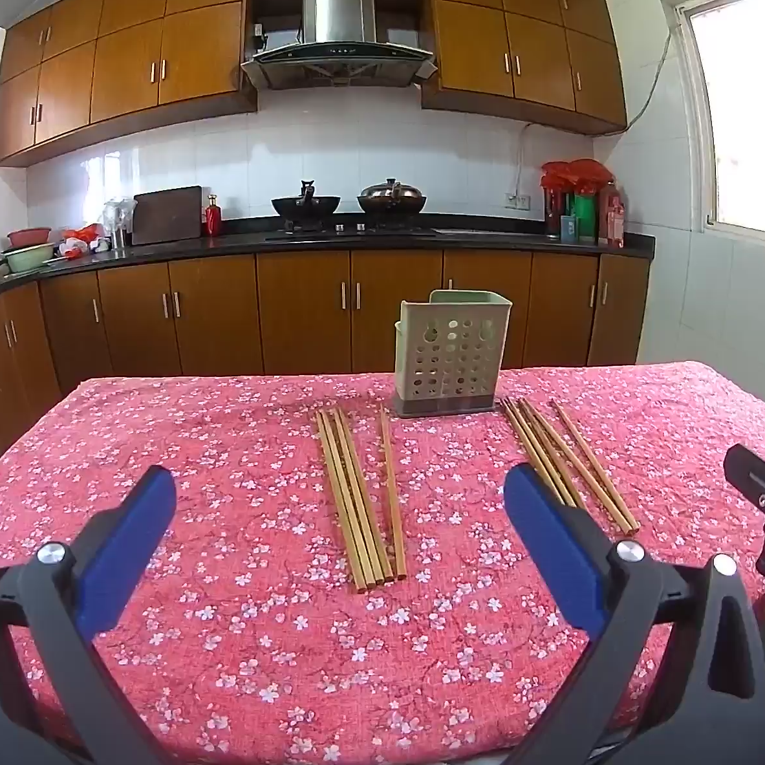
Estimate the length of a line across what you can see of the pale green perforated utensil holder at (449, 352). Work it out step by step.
True span ≈ 15.8 cm
Edges: (449, 414), (455, 290)
Span in pixels = √((455 − 449)² + (414 − 290)²) = 124 px
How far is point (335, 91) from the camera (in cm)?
179.6
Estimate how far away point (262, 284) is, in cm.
157.9
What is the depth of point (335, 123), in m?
1.862
